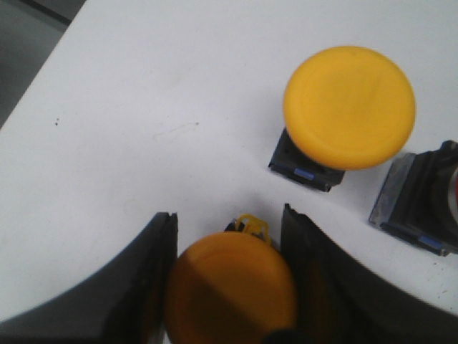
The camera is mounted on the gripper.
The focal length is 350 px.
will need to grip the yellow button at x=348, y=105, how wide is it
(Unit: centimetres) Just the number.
3.8
